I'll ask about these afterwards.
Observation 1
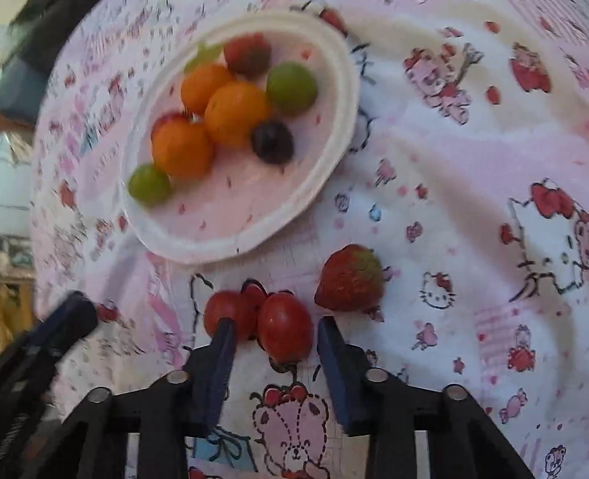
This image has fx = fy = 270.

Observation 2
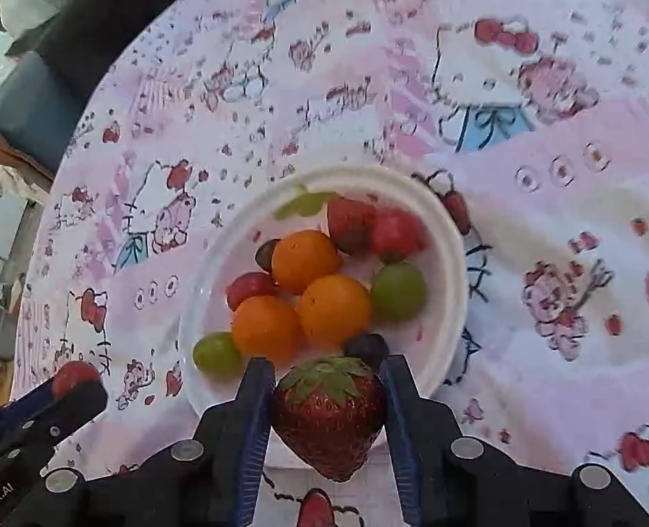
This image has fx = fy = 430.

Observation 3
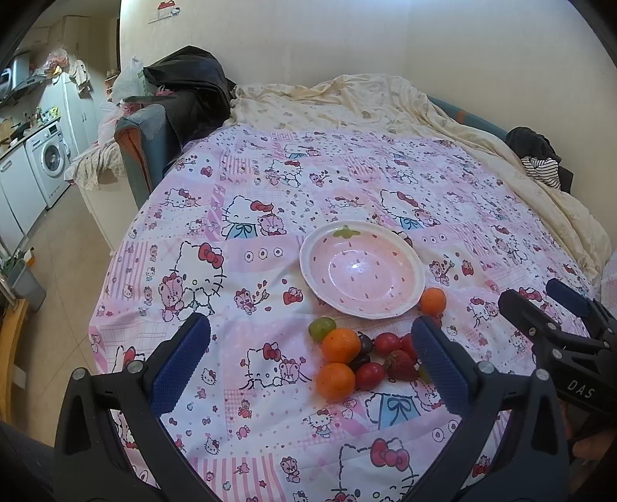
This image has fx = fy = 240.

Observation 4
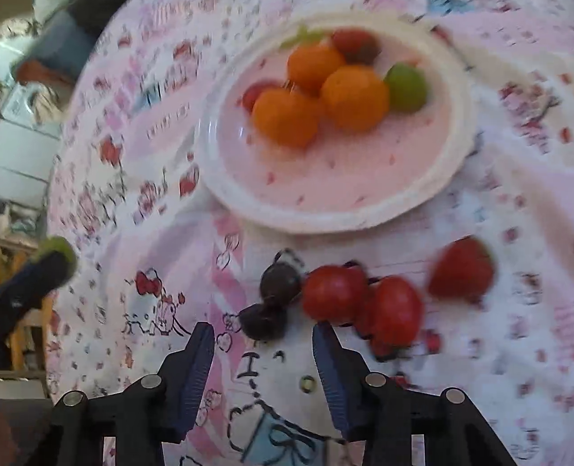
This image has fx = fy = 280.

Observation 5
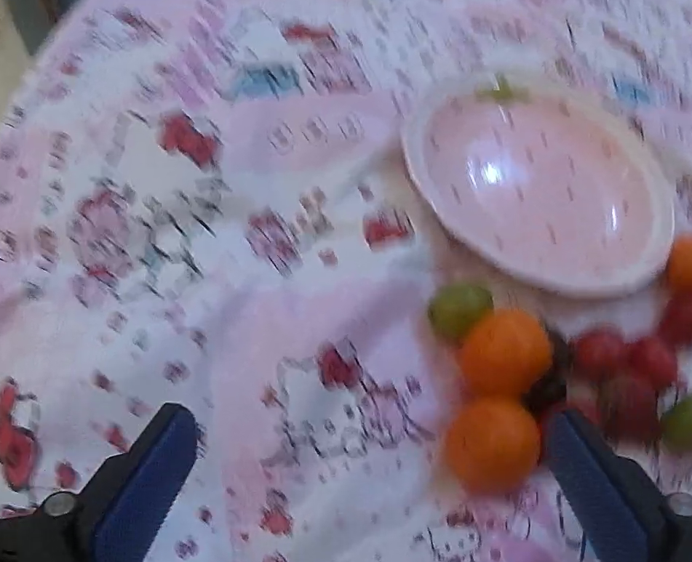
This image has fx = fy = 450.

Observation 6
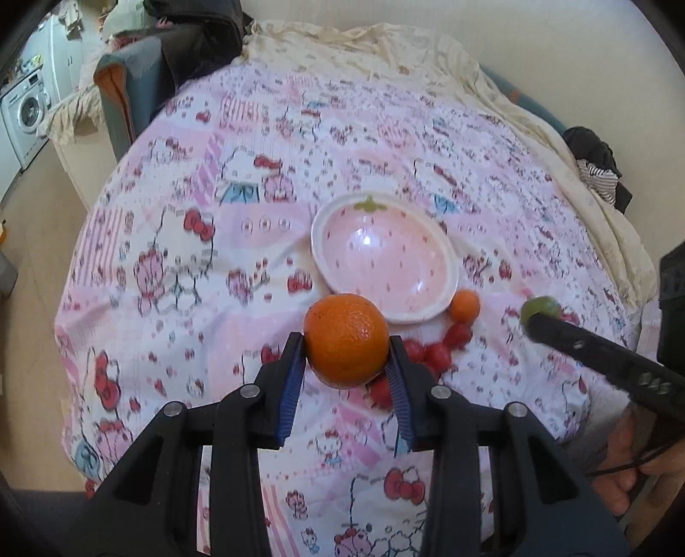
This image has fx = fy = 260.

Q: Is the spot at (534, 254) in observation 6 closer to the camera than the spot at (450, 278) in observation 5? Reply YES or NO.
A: NO
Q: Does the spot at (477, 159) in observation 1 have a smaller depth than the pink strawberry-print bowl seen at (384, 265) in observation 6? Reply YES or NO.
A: YES
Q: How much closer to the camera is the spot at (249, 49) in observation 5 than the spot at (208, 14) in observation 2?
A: 9.9 inches
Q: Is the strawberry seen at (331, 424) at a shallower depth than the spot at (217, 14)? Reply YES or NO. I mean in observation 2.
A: YES
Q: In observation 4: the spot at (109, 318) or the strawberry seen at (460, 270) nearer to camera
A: the strawberry seen at (460, 270)
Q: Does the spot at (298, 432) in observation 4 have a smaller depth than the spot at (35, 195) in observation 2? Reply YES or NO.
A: YES
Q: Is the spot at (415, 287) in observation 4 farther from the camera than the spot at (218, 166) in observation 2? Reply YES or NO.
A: NO
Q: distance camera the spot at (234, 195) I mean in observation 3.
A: around 18.0 inches
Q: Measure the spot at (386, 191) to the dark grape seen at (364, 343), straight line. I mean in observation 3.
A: around 14.6 inches
